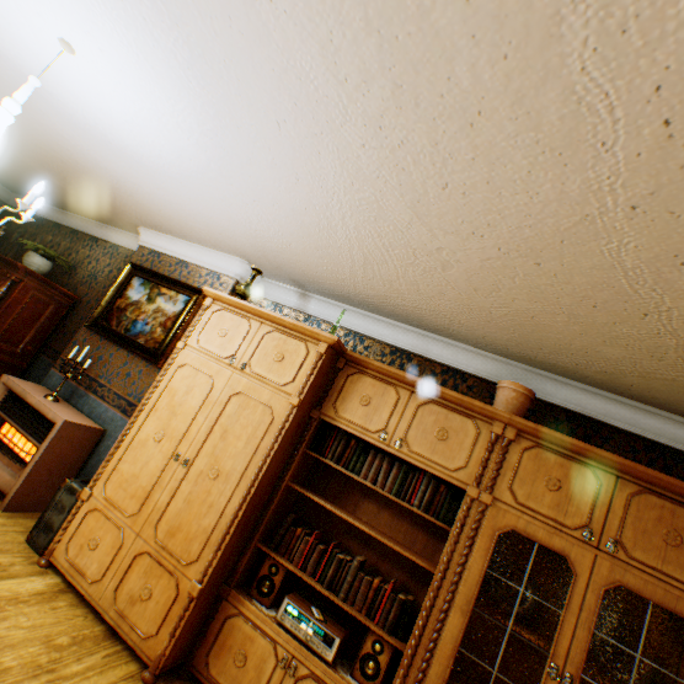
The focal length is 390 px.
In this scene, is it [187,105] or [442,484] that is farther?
[442,484]

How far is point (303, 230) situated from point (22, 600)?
3.24 m

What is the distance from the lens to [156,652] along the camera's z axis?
8.54 ft

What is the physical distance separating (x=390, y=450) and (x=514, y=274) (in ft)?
4.94

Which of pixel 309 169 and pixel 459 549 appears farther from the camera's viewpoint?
pixel 459 549

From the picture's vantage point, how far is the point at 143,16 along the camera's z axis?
1865 millimetres

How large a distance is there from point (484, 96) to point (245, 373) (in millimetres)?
2527

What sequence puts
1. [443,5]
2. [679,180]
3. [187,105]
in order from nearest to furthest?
[443,5] → [679,180] → [187,105]

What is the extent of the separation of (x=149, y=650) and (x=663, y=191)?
3.77 meters

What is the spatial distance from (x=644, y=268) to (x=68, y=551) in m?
4.24

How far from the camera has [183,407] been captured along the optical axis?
329cm

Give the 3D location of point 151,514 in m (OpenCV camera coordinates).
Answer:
(-1.46, 1.32, 2.99)

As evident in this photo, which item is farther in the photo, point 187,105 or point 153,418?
point 153,418

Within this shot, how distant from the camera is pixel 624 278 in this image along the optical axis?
2011 millimetres

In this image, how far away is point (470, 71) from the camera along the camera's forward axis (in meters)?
1.42

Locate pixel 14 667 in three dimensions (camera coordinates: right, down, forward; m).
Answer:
(-1.80, 1.78, 2.14)

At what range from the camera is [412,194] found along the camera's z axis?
2156mm

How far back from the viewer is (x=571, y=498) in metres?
2.56

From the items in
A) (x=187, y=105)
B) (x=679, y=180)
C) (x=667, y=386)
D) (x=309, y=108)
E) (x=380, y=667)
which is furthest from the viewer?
(x=667, y=386)

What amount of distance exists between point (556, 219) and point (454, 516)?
6.61ft

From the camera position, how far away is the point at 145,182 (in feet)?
12.3

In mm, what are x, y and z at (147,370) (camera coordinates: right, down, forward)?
(-2176, 318, 4318)

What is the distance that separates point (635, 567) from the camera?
7.73 feet
